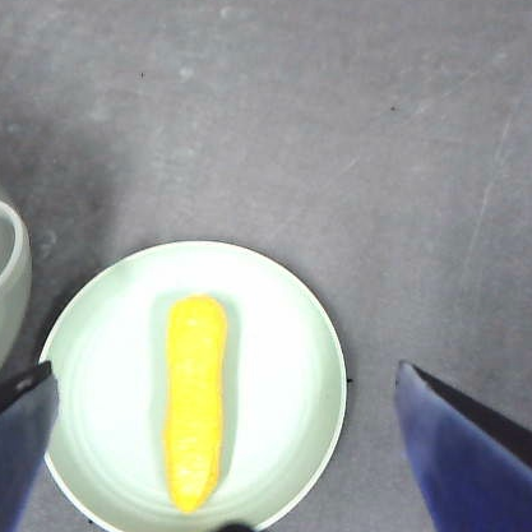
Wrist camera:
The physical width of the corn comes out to 35 millimetres.
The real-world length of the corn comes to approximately 131 millimetres.
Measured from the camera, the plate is 385 millimetres away.
